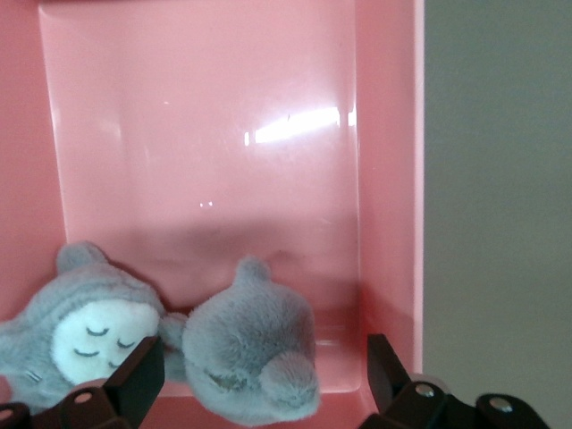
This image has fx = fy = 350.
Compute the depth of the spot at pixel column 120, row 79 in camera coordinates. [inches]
Depth: 9.4 inches.

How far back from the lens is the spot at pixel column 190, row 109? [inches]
9.5 inches from the camera.

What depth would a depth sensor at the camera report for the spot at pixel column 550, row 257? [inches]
Somewhere near 9.7 inches.

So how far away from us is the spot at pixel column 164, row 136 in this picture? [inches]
I'd say 9.6 inches.

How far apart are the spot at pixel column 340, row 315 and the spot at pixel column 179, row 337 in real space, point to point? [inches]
Best guess: 4.5 inches.

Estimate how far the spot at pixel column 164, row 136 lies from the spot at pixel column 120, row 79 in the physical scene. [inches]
approx 1.9 inches

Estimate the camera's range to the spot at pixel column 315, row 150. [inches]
The depth is 9.5 inches.

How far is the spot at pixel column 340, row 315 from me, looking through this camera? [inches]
I'd estimate 10.1 inches.

